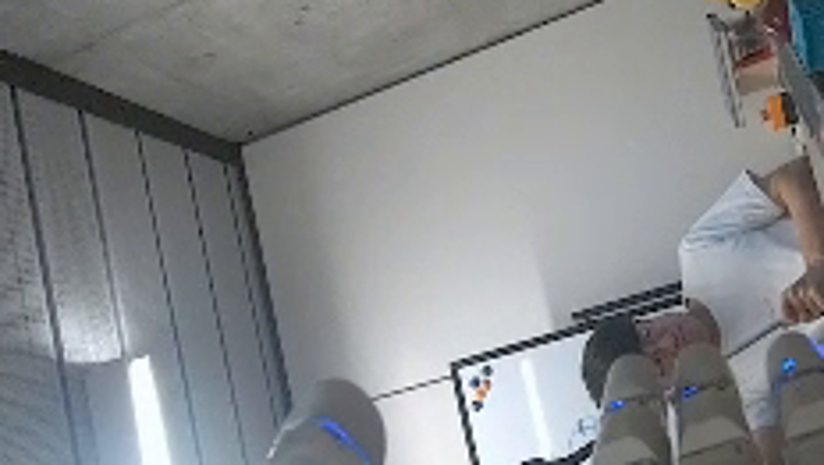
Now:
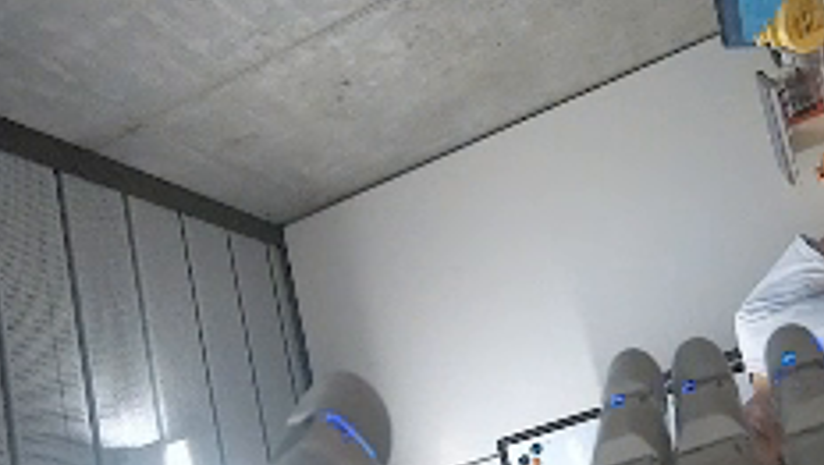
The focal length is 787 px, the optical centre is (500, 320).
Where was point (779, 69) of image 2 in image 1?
[728, 13]
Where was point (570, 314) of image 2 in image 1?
[522, 241]
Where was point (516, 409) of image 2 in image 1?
[468, 333]
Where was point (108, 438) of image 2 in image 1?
[71, 354]
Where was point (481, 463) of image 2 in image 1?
[433, 384]
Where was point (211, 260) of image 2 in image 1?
[169, 181]
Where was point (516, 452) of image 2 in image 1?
[468, 374]
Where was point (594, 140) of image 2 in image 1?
[551, 72]
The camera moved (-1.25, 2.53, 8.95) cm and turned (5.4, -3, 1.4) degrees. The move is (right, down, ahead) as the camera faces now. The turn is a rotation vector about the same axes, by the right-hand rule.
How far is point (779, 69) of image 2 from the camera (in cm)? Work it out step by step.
In image 1: (728, 13)
Lens distortion: small, but non-square pixels can throw off triangulation
Estimated depth ~ 216.1 cm
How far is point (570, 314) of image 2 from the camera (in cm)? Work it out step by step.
In image 1: (522, 241)
Lens distortion: small
Corrected for the turn = (522, 241) rotated by (-5.4, 3, -1.4) degrees = (562, 314)
Disparity in x = 562 - 570 = -8 px, too small to triangulate
Estimated depth ~ 230.3 cm
